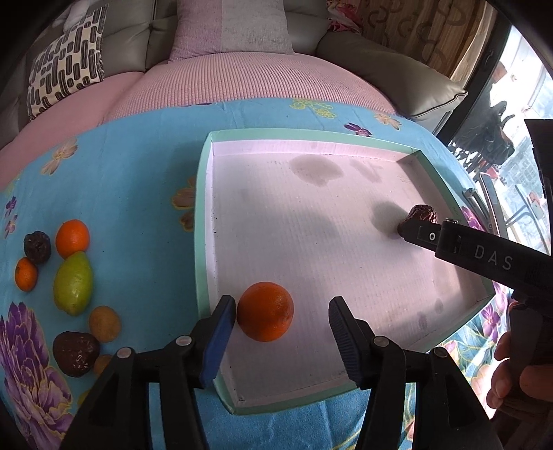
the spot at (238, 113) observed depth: 25.8 centimetres
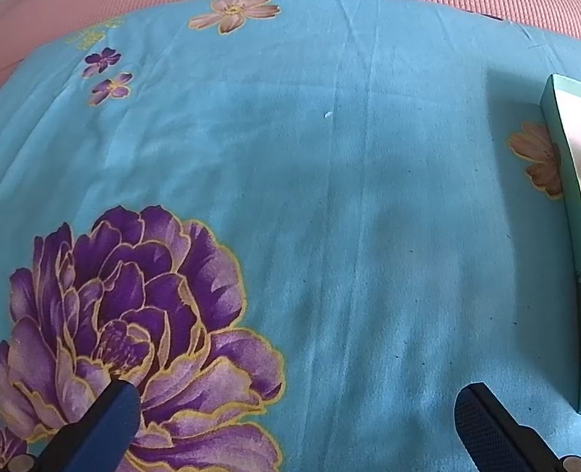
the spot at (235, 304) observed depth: 17.8 centimetres
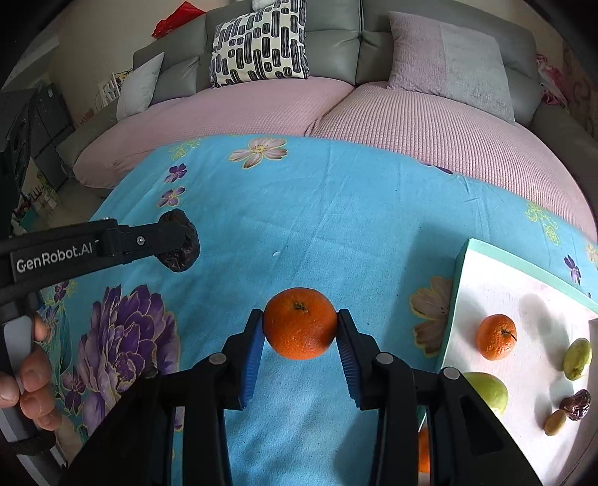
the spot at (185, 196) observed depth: 27.4 centimetres
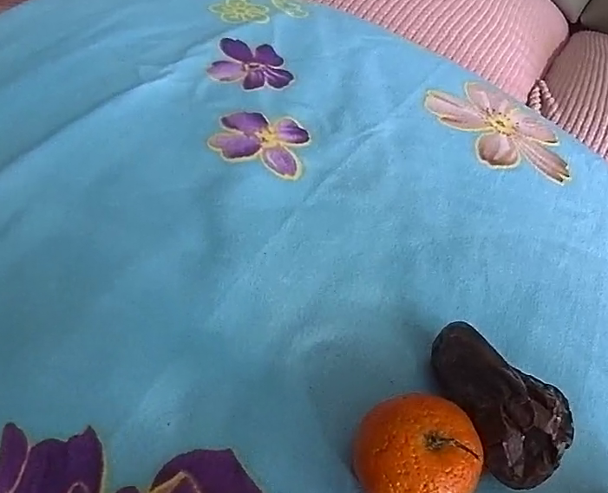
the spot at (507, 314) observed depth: 19.5 centimetres
